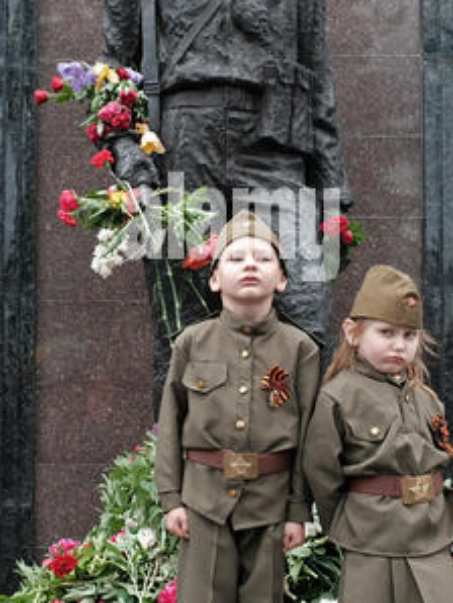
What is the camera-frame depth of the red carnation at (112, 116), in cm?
472.3
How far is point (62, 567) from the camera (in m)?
4.80
